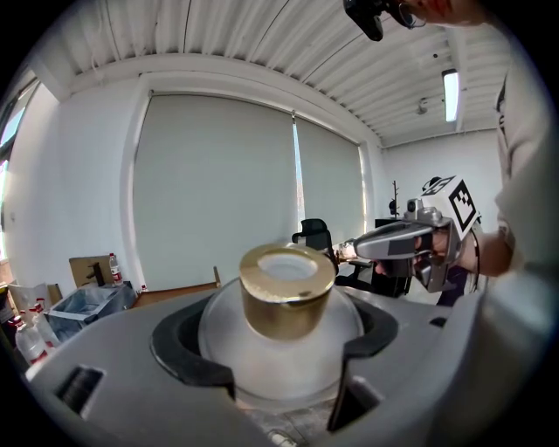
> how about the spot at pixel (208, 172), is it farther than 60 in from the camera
Nope.
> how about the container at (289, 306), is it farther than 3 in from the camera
Nope.
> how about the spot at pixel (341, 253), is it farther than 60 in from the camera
Yep.
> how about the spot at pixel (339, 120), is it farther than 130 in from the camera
Nope.
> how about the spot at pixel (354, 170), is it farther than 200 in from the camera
Nope.
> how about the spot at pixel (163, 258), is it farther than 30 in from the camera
Yep.
